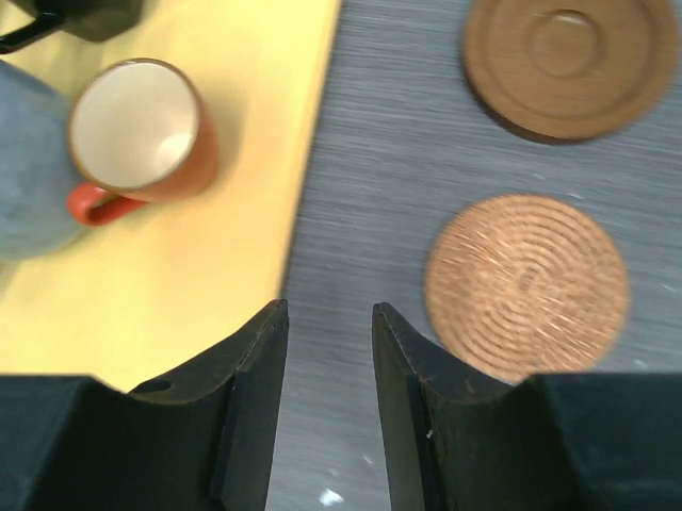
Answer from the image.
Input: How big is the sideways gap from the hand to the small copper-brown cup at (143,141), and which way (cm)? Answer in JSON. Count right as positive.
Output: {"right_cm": -10.0}
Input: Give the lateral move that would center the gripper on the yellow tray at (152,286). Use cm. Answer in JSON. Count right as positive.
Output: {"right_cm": -10.0}
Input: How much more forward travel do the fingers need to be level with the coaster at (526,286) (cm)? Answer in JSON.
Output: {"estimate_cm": 4.3}
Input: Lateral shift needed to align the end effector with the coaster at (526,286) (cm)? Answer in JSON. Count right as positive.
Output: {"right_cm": 9.9}
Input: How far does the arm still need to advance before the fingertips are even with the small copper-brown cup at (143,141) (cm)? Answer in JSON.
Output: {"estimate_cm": 10.9}
